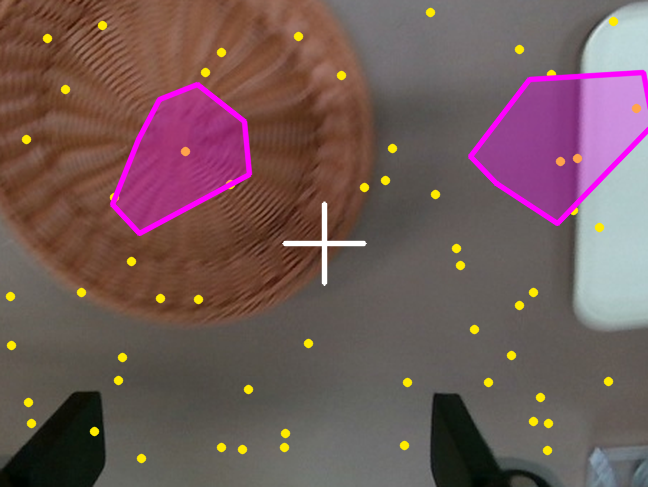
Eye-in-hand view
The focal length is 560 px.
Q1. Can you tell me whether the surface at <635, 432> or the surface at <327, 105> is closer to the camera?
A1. the surface at <327, 105>

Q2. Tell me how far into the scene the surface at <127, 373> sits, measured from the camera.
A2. 543 millimeters

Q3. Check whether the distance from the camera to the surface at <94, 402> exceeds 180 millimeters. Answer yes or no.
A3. no

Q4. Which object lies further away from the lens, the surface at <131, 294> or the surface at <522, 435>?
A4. the surface at <522, 435>

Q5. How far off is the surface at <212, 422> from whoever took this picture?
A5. 564 millimeters

